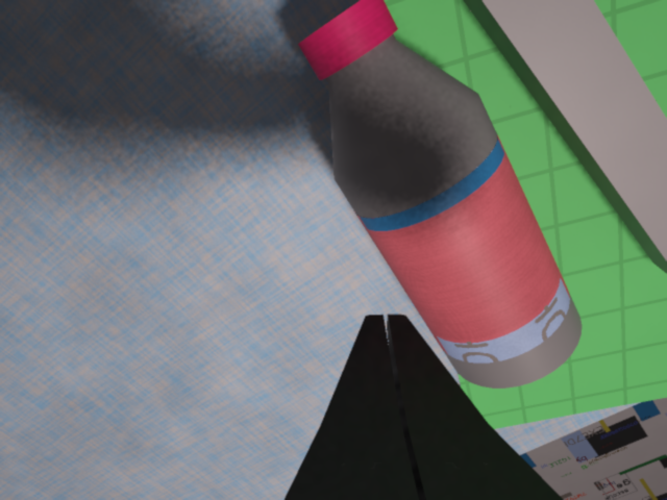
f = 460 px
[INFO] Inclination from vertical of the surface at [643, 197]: 90°
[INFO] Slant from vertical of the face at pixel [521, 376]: 83°
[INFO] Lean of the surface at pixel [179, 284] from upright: 90°
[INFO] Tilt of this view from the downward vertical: 27°
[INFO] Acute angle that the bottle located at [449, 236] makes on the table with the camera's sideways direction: 58°
